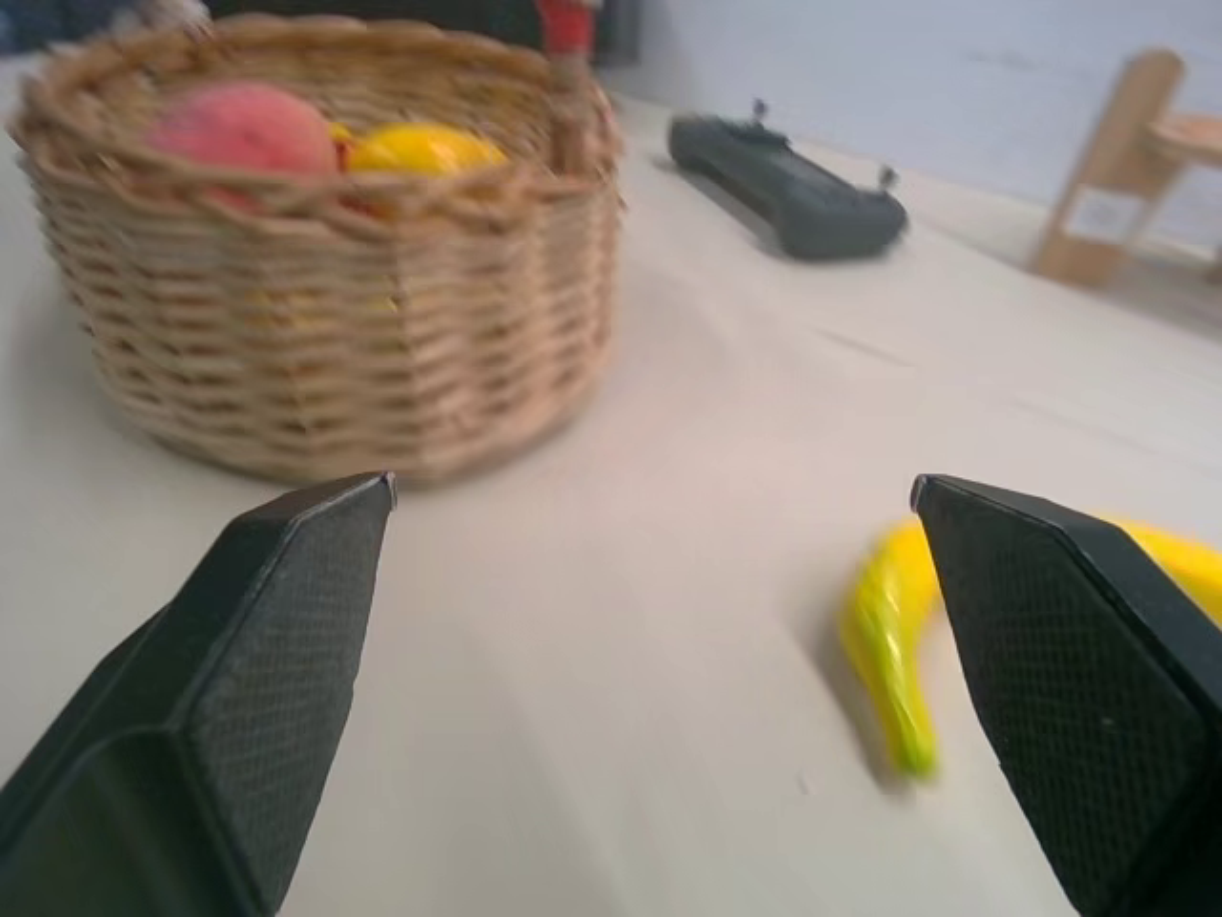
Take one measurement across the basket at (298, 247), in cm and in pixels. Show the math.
Physical span ≈ 17.3 cm
Edge pixels: (48, 244), (615, 253)
Span in pixels = √((615 - 48)² + (253 - 244)²) = 567 px
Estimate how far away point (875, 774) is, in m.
0.182
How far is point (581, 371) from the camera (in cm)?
27.1
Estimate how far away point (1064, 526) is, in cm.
7.4
